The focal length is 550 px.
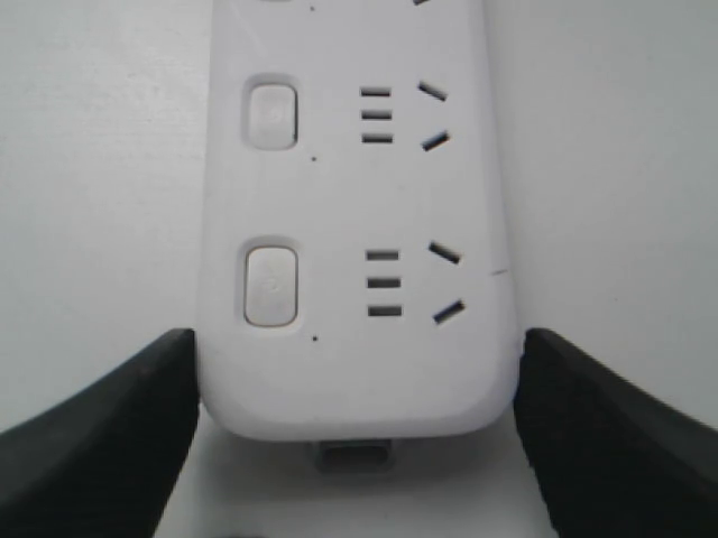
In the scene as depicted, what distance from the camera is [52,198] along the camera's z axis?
0.507 feet

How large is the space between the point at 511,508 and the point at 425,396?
4.9 centimetres

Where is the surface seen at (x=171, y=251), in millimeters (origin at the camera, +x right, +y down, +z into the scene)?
(-51, 2, 153)

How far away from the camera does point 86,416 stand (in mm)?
83

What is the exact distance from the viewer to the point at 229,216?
0.128 m

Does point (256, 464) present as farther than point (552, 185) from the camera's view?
No

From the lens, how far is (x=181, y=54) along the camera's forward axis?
17.2 cm

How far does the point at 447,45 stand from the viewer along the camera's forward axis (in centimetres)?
14.7

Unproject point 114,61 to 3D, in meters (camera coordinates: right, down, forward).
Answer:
(-0.073, -0.056, 0.169)

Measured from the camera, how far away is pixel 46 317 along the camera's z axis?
14.5cm

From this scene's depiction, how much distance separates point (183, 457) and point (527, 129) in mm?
135

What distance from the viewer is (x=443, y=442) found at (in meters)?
0.144

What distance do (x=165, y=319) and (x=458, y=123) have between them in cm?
9.2

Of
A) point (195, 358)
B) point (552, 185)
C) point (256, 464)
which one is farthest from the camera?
point (552, 185)

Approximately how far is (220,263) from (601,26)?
0.153 m

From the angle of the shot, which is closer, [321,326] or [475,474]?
[321,326]

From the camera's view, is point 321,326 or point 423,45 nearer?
point 321,326

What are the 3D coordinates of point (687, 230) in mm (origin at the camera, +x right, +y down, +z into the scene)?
(100, -4, 169)

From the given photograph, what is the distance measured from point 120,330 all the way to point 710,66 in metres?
0.204

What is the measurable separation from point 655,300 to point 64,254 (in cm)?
16.6

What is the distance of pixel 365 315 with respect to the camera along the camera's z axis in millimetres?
122

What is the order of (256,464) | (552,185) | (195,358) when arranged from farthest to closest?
(552,185) > (256,464) > (195,358)

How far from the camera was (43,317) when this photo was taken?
14.5 centimetres
